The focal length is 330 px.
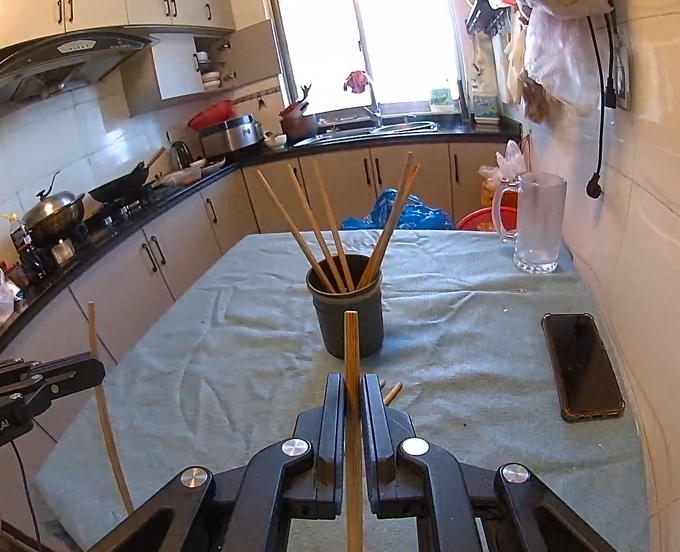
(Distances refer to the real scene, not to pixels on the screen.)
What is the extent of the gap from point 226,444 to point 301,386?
0.108m

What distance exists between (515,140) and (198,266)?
1.545m

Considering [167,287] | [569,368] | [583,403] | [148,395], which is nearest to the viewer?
[583,403]

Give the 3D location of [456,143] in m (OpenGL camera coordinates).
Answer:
(0.515, 0.601, -1.306)

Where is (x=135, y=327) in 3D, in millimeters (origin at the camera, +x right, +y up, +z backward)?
(-783, -183, -1054)

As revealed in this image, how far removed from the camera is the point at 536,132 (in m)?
0.940

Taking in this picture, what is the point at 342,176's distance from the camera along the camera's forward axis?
1.553 m

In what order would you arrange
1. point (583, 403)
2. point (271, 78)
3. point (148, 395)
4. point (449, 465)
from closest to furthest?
point (449, 465), point (583, 403), point (148, 395), point (271, 78)

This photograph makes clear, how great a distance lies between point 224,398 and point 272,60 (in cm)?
215.4

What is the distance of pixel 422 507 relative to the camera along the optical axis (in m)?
0.060

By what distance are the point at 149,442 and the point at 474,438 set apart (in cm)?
35.9

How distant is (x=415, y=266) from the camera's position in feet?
1.738

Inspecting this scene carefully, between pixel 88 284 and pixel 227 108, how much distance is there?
1.518 m

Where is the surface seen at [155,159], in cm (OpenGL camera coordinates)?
(-84.8, 55.3, -125.6)

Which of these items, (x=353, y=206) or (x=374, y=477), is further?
(x=353, y=206)

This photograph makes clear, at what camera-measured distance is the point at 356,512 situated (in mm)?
102

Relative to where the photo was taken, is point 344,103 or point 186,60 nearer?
point 186,60

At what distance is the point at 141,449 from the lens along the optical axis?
0.289 meters

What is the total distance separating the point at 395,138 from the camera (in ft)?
4.537

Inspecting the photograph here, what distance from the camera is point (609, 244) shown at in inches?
19.44

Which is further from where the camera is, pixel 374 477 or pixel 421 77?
pixel 421 77

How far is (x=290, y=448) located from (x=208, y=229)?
5.053 feet

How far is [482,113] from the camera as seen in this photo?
1.516 metres
